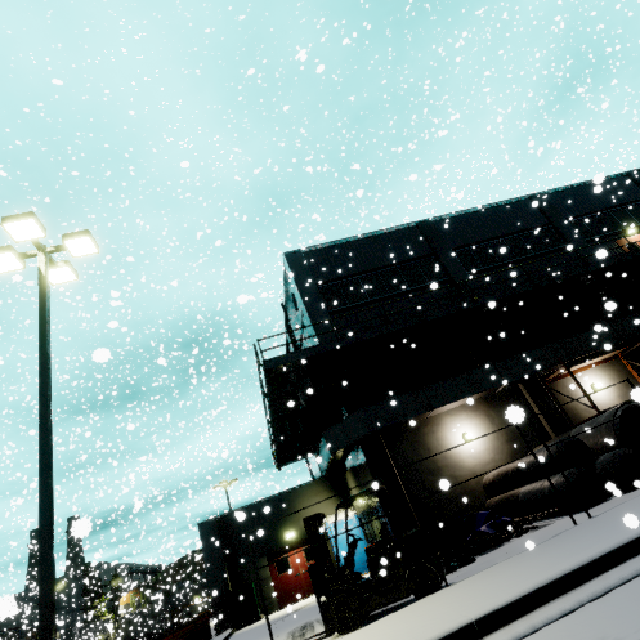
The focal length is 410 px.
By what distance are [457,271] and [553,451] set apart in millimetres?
11846

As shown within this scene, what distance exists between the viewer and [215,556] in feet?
71.5

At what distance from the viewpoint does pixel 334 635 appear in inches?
340

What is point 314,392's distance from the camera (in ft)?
66.3

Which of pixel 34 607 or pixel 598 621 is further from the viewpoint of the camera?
pixel 34 607

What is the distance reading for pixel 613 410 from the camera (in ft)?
41.4

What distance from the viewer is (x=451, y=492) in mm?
16522

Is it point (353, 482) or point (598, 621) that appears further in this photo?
point (353, 482)

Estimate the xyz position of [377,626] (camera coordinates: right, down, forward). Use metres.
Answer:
(0.94, 4.90, 6.83)

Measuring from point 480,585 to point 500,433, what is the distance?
1245 cm

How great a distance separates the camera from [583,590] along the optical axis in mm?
4958

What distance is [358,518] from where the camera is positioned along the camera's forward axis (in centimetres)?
2302

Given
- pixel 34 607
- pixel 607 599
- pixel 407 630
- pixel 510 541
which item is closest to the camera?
pixel 607 599

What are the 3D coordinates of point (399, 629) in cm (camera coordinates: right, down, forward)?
(114, 436, 603)

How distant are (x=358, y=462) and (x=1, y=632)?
6362cm

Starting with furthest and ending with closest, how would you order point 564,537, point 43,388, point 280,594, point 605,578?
point 280,594 > point 43,388 > point 564,537 > point 605,578

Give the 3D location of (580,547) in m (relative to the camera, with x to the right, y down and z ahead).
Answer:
(3.86, 3.36, 6.23)

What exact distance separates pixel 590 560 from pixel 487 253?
2006 centimetres

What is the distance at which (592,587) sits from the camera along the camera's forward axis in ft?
16.2

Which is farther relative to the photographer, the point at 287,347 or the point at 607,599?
the point at 287,347

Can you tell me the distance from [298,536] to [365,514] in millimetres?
3966

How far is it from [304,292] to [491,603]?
16515 millimetres

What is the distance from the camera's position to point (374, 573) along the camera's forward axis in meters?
8.44
